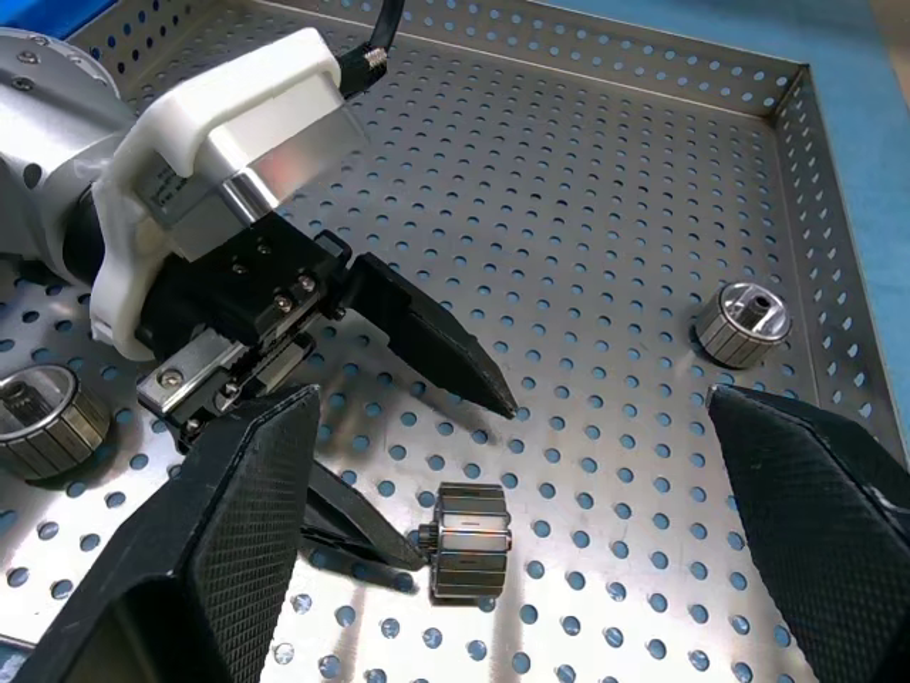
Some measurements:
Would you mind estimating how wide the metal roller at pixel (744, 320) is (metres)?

Best guess: 0.039 m.

